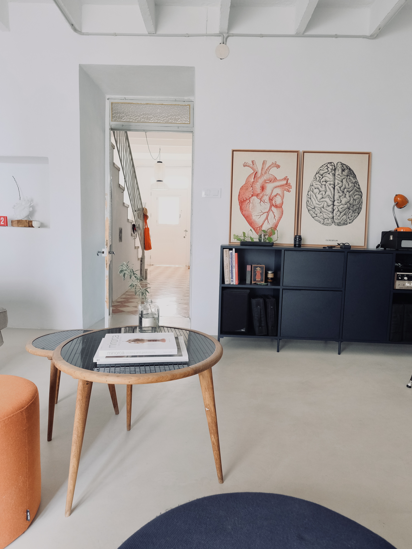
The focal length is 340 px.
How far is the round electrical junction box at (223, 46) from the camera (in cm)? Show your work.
Opposite edges: (226, 36), (216, 56)
Actual span ≈ 18.2 cm
Apparent span = sqrt((226 - 216)^2 + (56 - 36)^2) = 22 px
Distance from the camera = focal length * actual span / apparent span = 340 * 18.2 / 22 = 281.3 cm
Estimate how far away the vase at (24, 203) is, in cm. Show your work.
Opposite edges: (15, 178), (14, 218)
Actual span ≈ 36.2 cm
Apparent span = sqrt((15 - 14)^2 + (218 - 178)^2) = 40 px
Distance from the camera = focal length * actual span / apparent span = 340 * 36.2 / 40 = 307.7 cm
